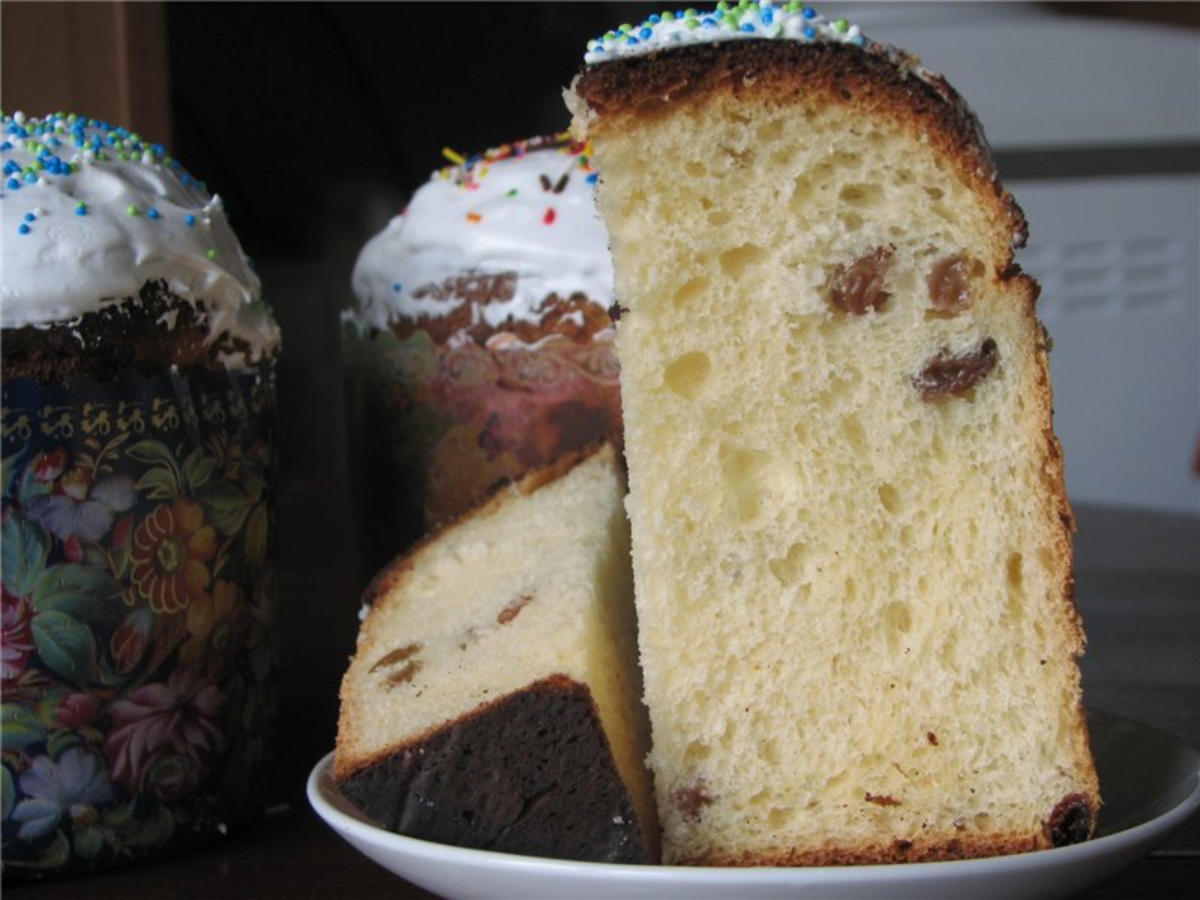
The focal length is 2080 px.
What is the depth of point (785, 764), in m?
0.370
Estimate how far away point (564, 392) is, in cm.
48.8
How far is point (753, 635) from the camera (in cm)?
37.1
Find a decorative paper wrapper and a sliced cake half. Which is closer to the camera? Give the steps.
Decorative paper wrapper: pixel (464, 419), depth ≈ 49.5 cm
Sliced cake half: pixel (509, 678), depth ≈ 36.7 cm
Comparison: 36.7 < 49.5
Closer to the camera: sliced cake half
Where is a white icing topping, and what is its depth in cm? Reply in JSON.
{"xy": [489, 237], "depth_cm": 48.8}
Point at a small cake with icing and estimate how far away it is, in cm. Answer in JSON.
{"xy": [482, 333], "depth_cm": 49.2}
